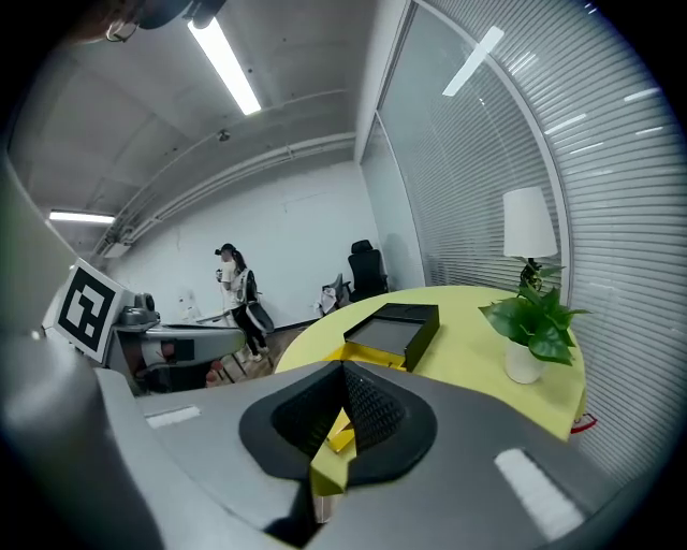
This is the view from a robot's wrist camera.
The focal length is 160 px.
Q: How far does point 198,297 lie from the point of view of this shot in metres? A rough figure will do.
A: 2.6
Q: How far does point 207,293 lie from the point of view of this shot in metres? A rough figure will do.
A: 2.6
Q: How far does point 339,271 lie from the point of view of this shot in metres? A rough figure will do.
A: 2.7
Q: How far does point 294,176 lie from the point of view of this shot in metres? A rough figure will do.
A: 2.5
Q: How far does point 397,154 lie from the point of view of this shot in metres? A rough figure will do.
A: 1.2
